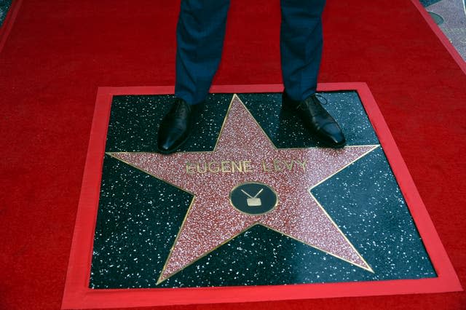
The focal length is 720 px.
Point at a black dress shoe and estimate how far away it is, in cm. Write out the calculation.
Position in the image: (316, 120)
Endpoints: (283, 92), (344, 145)
Size in pixels = sqrt((344 - 283)^2 + (145 - 92)^2) = 81 px
Actual size: about 25.8 cm
Depth = focal length * actual size / size in pixels = 720 * 25.8 / 81 = 229.3 cm
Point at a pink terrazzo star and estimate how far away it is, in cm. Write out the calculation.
Position in the image: (240, 169)
Endpoints: (109, 153), (376, 147)
Size in pixels = sqrt((376 - 109)^2 + (153 - 147)^2) = 267 px
Actual size: about 80.8 cm
Depth = focal length * actual size / size in pixels = 720 * 80.8 / 267 = 217.9 cm
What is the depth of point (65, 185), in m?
2.129
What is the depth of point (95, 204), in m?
2.078
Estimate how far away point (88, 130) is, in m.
2.303
